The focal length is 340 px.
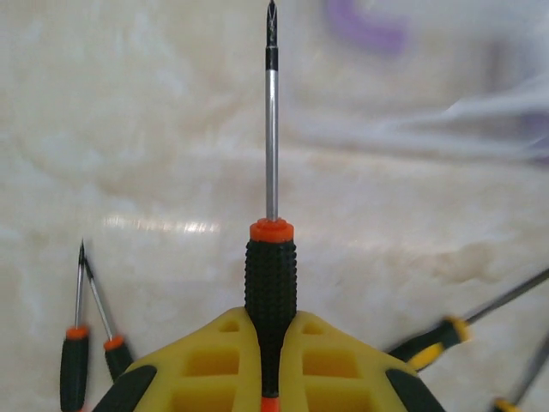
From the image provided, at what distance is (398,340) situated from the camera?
0.703ft

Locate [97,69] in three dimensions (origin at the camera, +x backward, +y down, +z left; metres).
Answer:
(-0.202, -0.084, 0.104)

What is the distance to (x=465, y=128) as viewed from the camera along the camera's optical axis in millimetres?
222

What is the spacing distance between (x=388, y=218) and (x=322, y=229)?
44mm

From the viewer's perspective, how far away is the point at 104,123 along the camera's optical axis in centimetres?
20.2

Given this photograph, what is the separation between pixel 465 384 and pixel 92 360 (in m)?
0.234

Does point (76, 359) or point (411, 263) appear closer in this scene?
point (76, 359)

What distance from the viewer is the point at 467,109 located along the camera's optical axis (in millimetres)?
222

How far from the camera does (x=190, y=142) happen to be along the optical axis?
8.11 inches

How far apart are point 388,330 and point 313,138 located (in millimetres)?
130

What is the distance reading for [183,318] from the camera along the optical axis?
0.665ft

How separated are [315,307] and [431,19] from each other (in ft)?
0.668

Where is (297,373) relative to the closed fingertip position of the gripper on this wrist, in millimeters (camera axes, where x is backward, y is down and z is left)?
(32, -4, -4)

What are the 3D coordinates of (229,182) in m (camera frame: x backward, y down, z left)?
(-0.207, -0.016, 0.024)

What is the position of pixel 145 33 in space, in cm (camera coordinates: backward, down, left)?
(-20.5, -10.7, 7.6)

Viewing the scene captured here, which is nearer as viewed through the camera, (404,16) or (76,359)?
(76,359)

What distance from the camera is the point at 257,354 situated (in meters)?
0.069

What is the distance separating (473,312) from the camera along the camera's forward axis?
219 mm

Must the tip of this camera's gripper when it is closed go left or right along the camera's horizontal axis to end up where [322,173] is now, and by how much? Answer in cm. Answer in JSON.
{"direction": "right", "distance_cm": 3.3}

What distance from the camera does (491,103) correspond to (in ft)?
0.735

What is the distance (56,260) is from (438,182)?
242 mm

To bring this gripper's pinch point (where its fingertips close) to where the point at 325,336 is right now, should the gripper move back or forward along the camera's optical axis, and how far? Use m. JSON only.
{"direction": "back", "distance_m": 0.017}

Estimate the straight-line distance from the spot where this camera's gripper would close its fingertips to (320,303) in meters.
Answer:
0.123

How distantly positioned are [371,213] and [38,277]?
8.08 inches
